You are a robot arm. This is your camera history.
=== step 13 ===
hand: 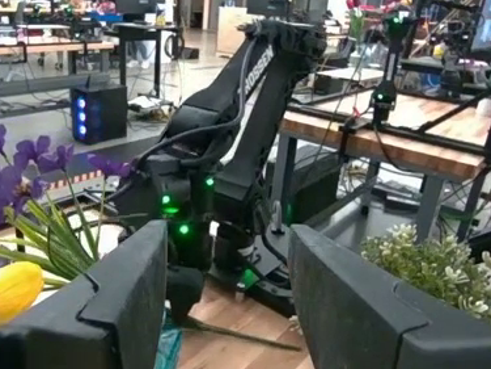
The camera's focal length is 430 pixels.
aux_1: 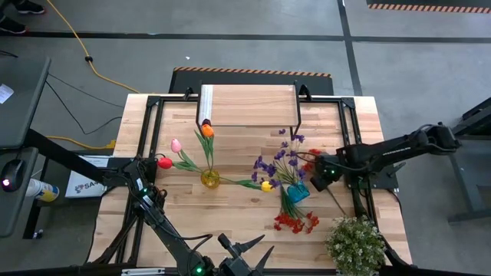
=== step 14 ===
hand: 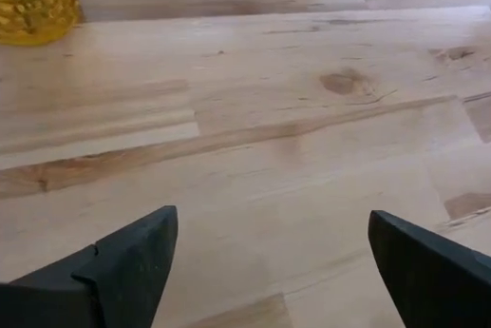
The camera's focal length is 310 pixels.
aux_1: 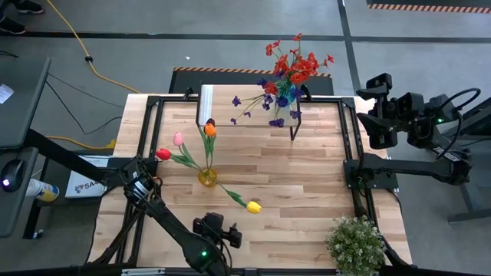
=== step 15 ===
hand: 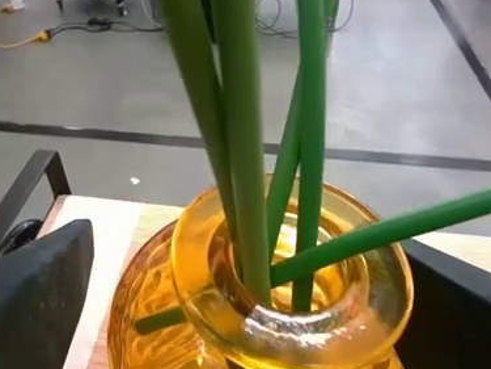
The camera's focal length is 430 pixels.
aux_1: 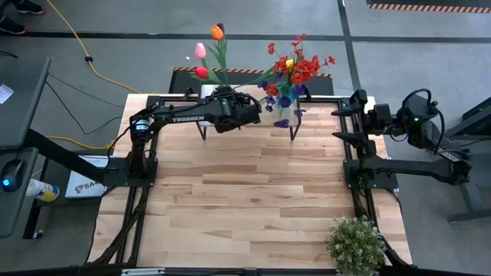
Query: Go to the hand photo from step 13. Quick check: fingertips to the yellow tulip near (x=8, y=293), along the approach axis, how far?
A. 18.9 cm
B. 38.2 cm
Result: A. 18.9 cm
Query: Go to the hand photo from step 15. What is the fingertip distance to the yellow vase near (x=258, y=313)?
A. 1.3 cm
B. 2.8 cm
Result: B. 2.8 cm
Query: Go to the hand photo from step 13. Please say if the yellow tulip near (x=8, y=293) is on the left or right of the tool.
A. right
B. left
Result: B. left
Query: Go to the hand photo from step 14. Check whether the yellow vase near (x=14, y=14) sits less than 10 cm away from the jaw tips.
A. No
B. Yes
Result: A. No
